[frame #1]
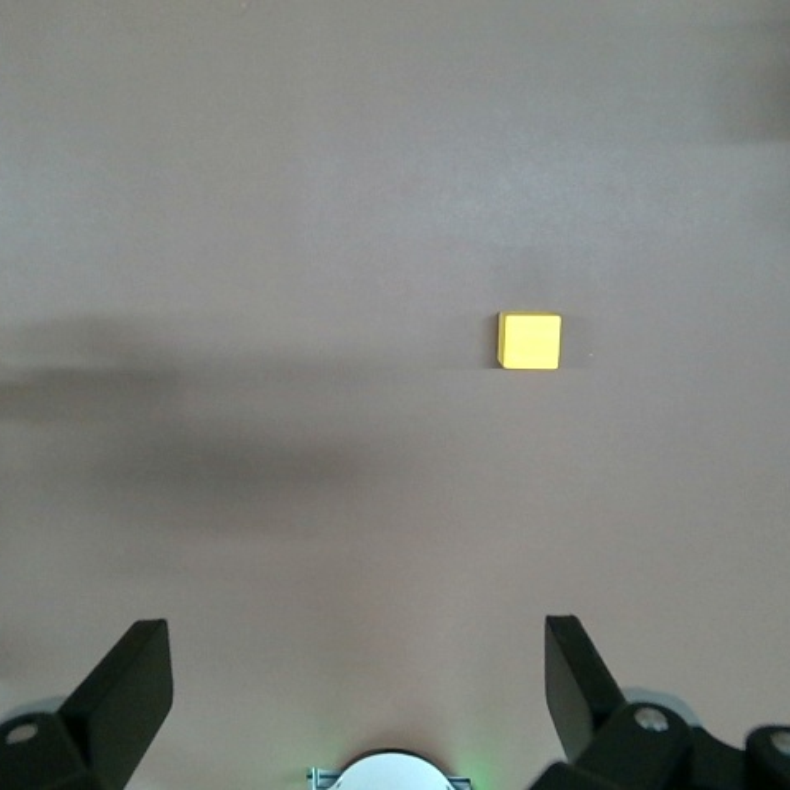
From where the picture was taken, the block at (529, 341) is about 57.8 centimetres away.
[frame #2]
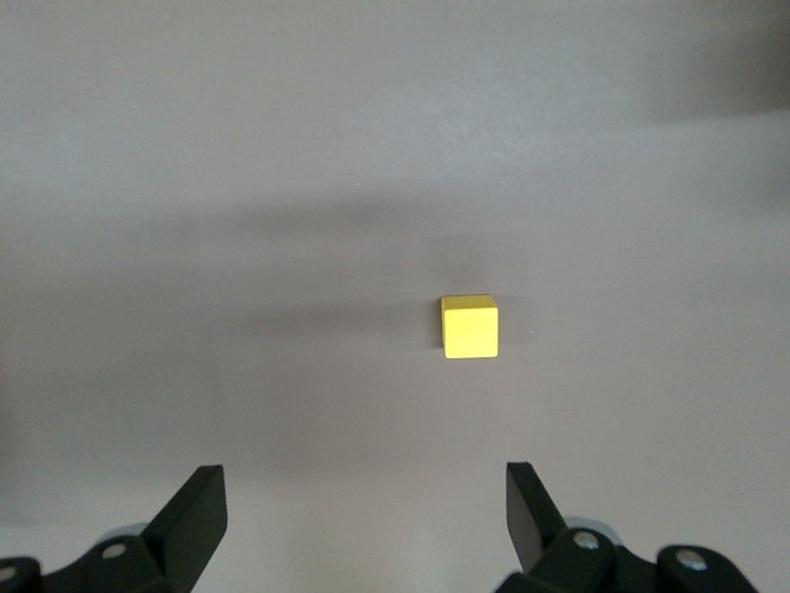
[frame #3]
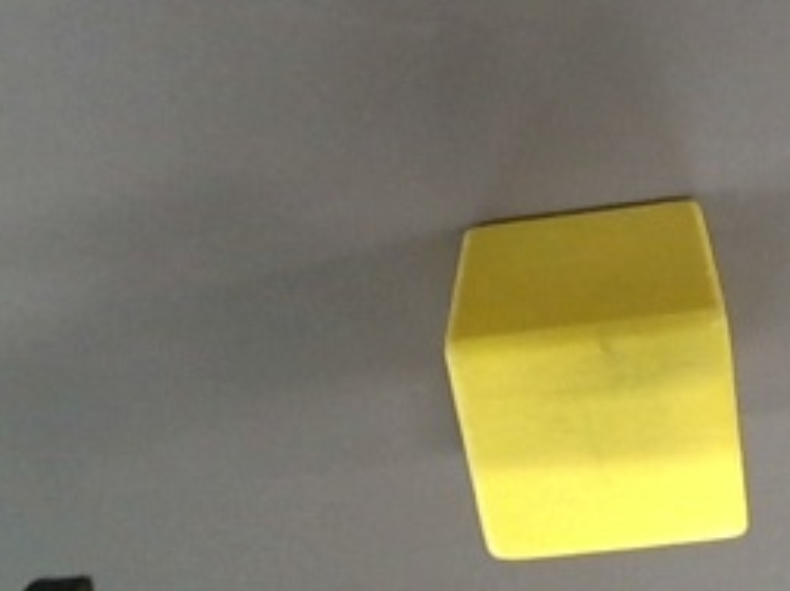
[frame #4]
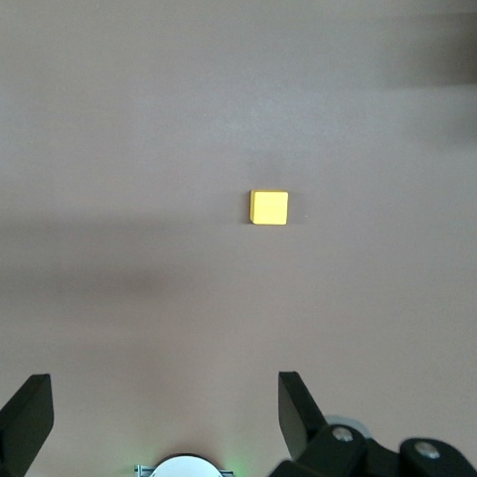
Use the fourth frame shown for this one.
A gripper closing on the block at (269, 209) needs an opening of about 5.6 centimetres.
